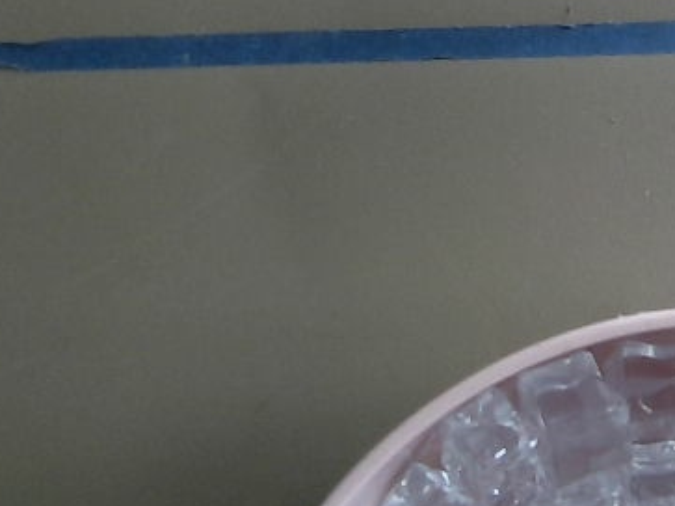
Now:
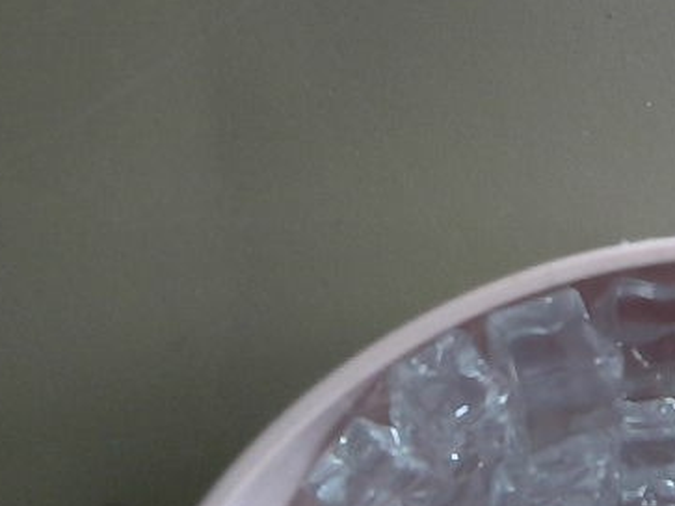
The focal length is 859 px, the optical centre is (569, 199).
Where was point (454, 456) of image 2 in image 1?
[495, 491]
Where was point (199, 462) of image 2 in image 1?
out of view
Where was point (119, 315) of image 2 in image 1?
[210, 386]
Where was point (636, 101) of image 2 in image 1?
[637, 191]
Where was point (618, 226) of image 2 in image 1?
[625, 296]
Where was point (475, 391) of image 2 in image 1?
[510, 438]
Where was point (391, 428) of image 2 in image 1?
[442, 471]
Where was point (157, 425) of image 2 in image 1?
[240, 479]
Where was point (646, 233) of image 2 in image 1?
[649, 302]
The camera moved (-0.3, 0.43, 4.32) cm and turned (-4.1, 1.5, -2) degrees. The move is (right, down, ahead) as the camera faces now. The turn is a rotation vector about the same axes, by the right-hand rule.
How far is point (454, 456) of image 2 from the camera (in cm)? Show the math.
Same point in image 1: (495, 491)
Lens distortion: small
Corrected for the turn = (495, 491) rotated by (4.1, -1.5, 2) degrees = (465, 422)
Parallax in y = 422 - 456 = -34 px
Pixels from centre = 422 - 199 = 223 px
Depth = (focal length * move down - pixels from centre * move ahead) / parallax = (859 * 0.43 - 223 * 4.32) / (-34) = (369.37 - 963.36) / (-34) = -593.99 / (-34) = 17.5 cm
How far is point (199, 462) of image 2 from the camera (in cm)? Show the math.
Same point in image 1: out of view, so can't triangulate
Depth by eye ~ 22.8 cm
